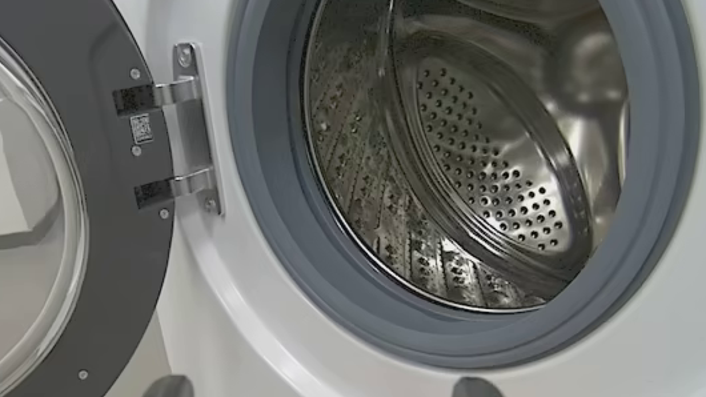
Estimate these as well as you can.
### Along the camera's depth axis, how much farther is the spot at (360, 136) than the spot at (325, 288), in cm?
28.3

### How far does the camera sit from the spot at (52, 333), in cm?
50.7

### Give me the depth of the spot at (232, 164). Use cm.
58.1

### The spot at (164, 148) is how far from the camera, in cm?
56.1

